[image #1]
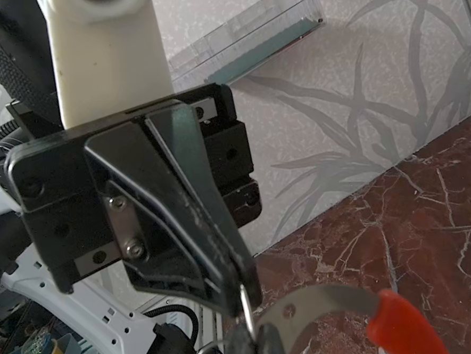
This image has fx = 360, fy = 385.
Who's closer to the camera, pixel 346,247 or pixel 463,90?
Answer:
pixel 346,247
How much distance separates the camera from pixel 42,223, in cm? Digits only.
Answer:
15.5
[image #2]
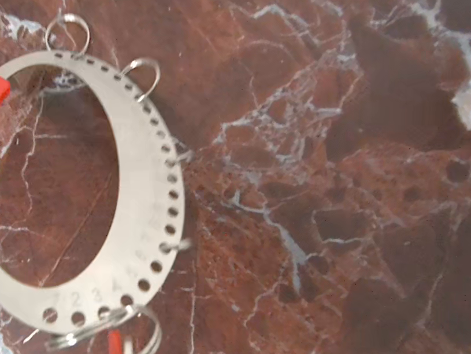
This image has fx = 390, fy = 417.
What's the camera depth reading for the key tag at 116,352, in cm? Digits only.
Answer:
8.8
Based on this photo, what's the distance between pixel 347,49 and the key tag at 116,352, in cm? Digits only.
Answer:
18.9
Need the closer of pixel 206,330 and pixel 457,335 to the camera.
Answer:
pixel 206,330
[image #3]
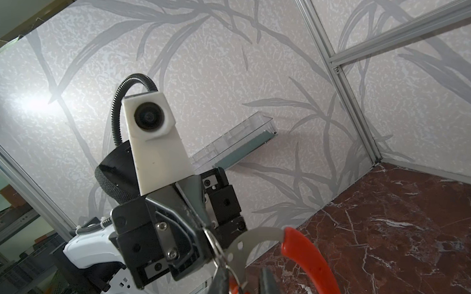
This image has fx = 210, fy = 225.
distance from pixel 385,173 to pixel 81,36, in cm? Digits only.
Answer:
103.3
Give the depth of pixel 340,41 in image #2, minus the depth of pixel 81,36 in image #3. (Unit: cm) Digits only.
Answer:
-41.8
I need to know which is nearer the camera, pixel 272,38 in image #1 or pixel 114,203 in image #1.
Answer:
pixel 114,203 in image #1
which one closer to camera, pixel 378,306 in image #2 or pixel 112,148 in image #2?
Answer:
pixel 112,148 in image #2
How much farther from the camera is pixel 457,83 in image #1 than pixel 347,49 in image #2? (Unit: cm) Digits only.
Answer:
52.2
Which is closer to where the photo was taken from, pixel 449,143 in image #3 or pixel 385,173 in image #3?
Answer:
pixel 449,143 in image #3
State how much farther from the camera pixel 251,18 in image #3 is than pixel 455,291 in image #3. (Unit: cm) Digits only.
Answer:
34.8
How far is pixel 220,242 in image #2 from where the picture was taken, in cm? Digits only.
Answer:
19.2
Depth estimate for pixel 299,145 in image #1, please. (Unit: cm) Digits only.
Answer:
77.4
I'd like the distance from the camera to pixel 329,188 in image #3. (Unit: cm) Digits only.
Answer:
83.4
